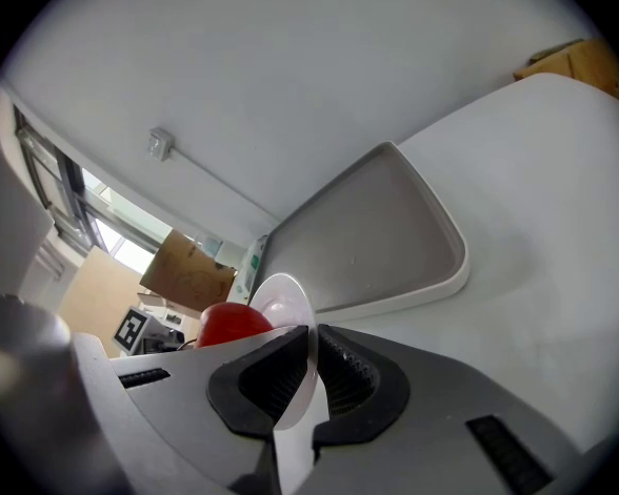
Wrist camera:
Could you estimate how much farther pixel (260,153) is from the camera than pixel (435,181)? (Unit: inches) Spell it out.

Ten inches

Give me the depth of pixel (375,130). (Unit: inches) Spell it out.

Fourteen inches

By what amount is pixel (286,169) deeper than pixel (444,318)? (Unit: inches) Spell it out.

Fourteen inches

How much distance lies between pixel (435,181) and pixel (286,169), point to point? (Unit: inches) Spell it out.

Sixteen inches

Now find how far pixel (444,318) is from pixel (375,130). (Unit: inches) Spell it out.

Eighteen inches

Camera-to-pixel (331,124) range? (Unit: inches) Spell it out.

Fourteen inches

